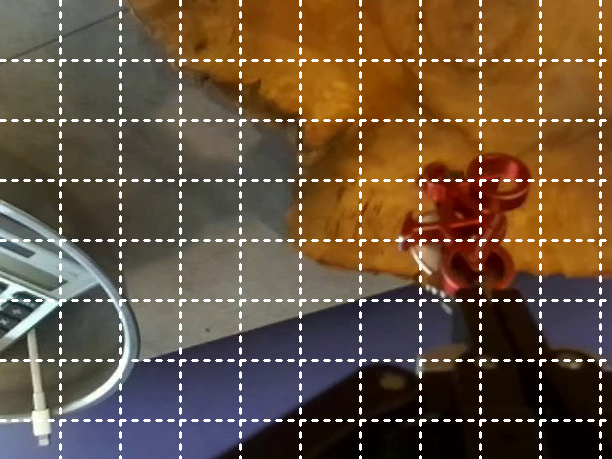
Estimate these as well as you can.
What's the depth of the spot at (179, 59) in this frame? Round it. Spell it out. twenty-six centimetres
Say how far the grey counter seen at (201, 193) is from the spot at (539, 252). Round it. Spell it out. eighteen centimetres
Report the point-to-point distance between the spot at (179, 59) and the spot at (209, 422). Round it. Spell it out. twenty-nine centimetres
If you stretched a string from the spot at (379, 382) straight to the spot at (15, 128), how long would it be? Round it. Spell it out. twenty-nine centimetres
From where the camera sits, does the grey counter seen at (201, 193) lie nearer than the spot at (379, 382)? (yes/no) no
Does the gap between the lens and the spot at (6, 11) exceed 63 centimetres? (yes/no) no
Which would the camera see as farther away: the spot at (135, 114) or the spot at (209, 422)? the spot at (209, 422)
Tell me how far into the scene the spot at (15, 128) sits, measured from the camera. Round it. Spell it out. thirty-five centimetres
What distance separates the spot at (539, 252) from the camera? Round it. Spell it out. thirty-four centimetres
